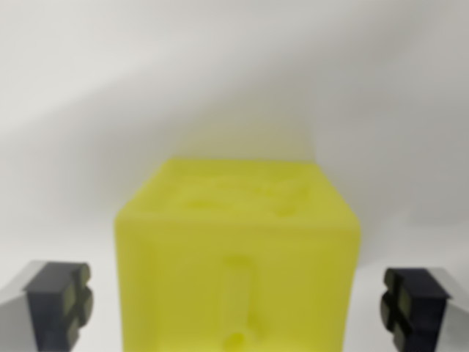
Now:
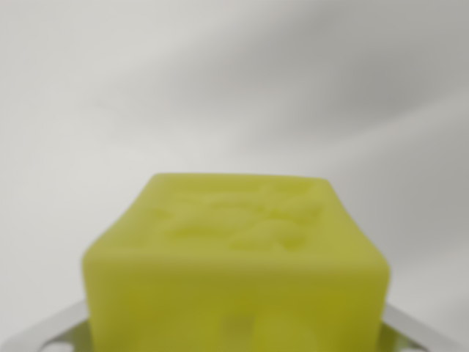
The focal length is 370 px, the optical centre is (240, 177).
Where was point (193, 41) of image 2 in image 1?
[133, 16]
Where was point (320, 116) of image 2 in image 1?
[401, 174]
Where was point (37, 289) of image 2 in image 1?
out of view
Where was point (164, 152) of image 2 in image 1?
[84, 241]
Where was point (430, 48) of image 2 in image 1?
out of view
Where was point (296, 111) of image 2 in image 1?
[351, 164]
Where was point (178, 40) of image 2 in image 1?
[100, 15]
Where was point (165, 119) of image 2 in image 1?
[81, 178]
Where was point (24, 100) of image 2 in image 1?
out of view
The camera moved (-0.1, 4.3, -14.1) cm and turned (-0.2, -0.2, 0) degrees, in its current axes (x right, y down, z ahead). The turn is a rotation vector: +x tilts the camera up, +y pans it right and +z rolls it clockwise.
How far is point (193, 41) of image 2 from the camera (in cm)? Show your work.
Same point in image 1: (133, 16)
Lens distortion: small
Corrected for the turn = (133, 16) rotated by (0.2, 0.2, 0) degrees = (134, 15)
Disparity in x = 134 - 193 = -59 px
Pixels from centre = 134 - 240 = -106 px
Depth = (focal length · move right - pixels from centre · move ahead) / disparity = (370 · (-0.1) - (-106) · (-14.1)) / (-59) = (-37 - 1494.6) / (-59) = -1531.6 / (-59) = 26.0 cm
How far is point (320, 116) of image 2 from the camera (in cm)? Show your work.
Same point in image 1: (401, 174)
Lens distortion: small
Corrected for the turn = (401, 174) rotated by (0.2, 0.2, 0) degrees = (403, 173)
Disparity in x = 403 - 320 = 83 px
Pixels from centre = 403 - 240 = 163 px
Depth = (focal length · move right - pixels from centre · move ahead) / disparity = (370 · (-0.1) - 163 · (-14.1)) / 83 = (-37 - (-2298.3)) / 83 = 2261.3 / 83 = 27.2 cm
